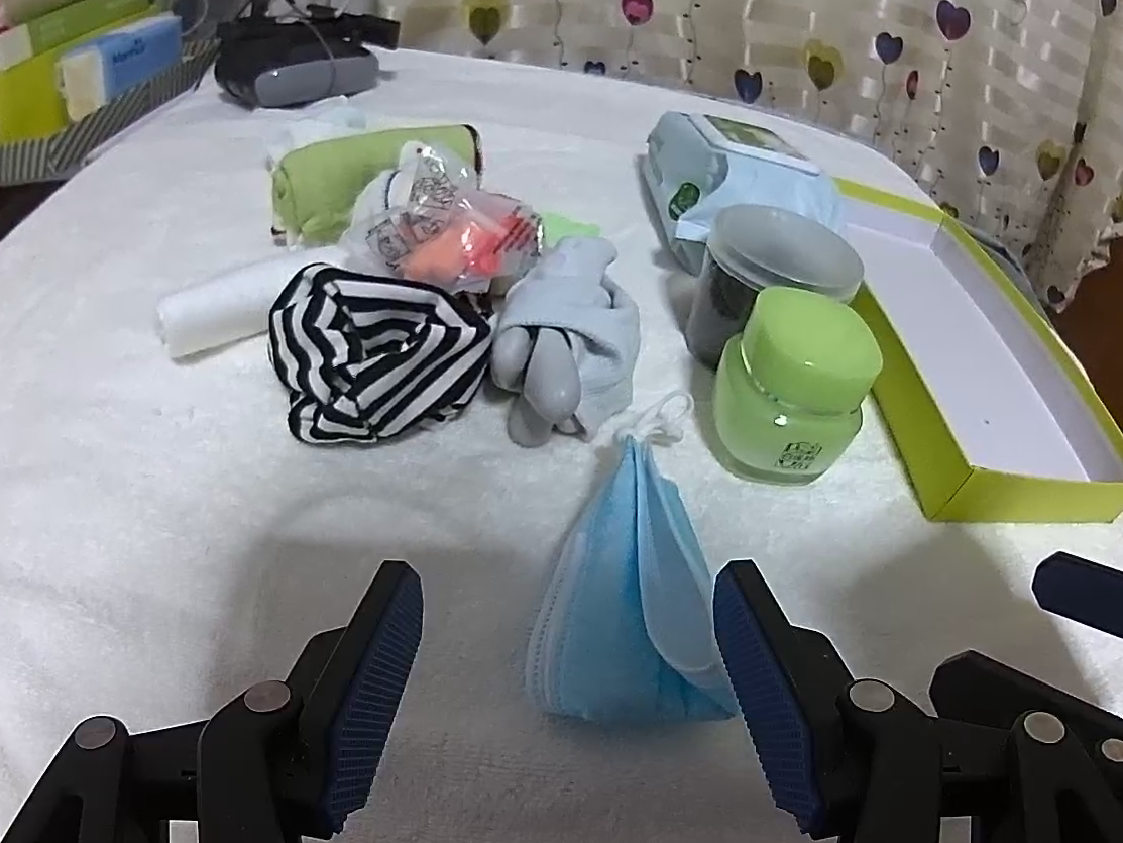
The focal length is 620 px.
Q1. For someone being photographed and looking back at this camera, is the black-and-white striped cloth at pixel column 372, row 357 on their left or right?
A1. right

Q2. With the camera held level facing south, which way from centre lies the black-and-white striped cloth at pixel column 372, row 357, east or west?
A2. east

Q3. If this photo were flipped top-to-bottom, on which side of centre would the white cloth at pixel column 52, row 526 be: right or left?
A3. left

